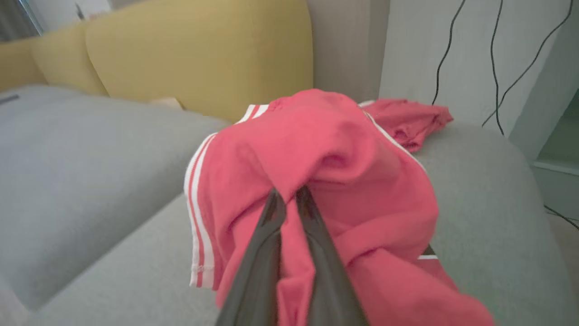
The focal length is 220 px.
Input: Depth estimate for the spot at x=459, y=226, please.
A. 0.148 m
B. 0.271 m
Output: B.
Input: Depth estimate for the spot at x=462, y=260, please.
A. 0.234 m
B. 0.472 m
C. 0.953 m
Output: A.
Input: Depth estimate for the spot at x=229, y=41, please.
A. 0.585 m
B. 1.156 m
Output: A.
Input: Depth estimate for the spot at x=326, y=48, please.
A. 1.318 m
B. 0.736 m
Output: B.
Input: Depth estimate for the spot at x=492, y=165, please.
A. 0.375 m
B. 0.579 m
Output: A.
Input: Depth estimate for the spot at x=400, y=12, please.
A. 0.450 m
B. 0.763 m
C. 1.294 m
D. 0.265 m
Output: B.
